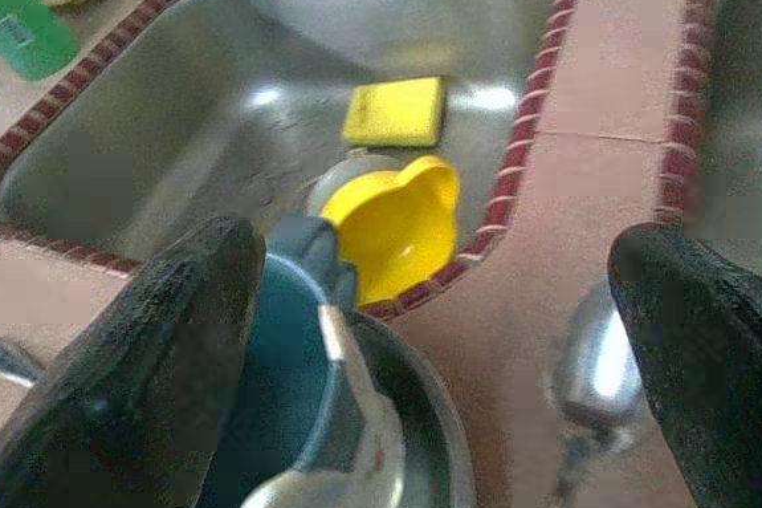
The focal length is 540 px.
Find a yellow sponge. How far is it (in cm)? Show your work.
Pixel: (391, 114)
Opposite edges: (349, 110), (441, 112)
Span in pixels = √((441 − 349)² + (112 − 110)²) = 92 px
True span ≈ 9.5 cm
Distance = focal length × true span ÷ span in pixels = 540 × 9.5 ÷ 92 = 55.8 cm
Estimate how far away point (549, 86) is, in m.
0.303
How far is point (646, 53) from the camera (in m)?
0.299
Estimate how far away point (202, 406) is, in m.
0.074
